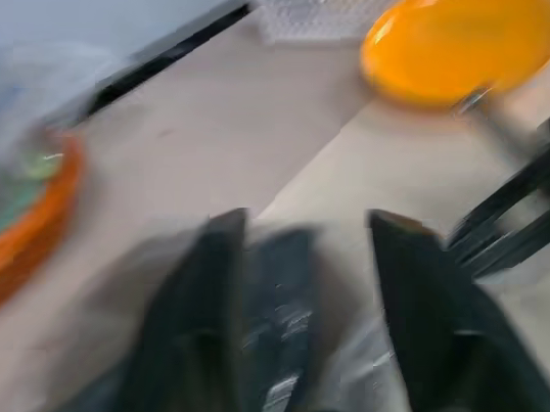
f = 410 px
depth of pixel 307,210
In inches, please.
13.2 inches
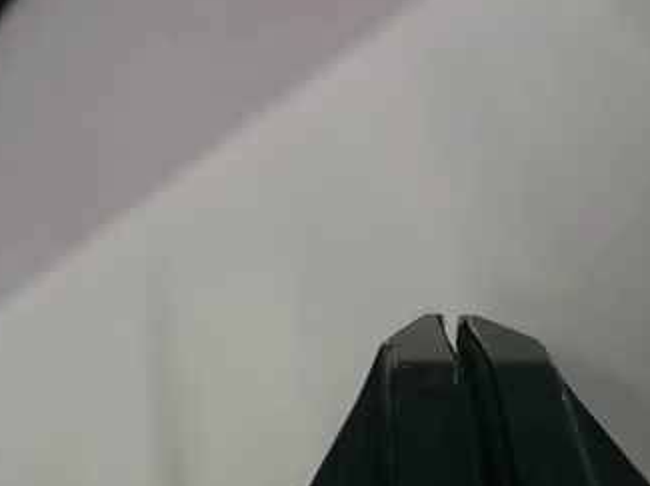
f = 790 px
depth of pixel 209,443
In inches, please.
6.2 inches
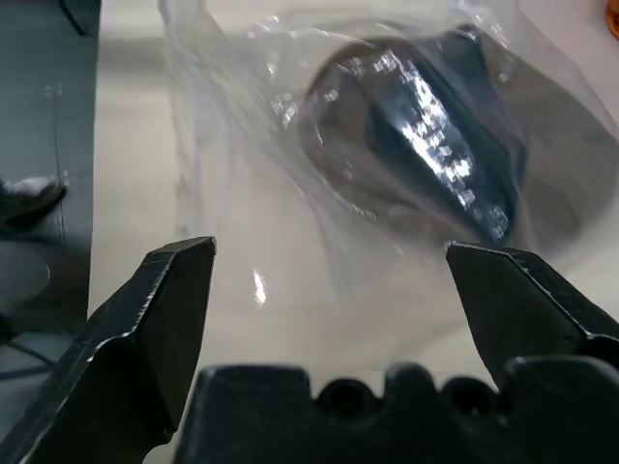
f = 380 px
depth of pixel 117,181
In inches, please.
11.1 inches
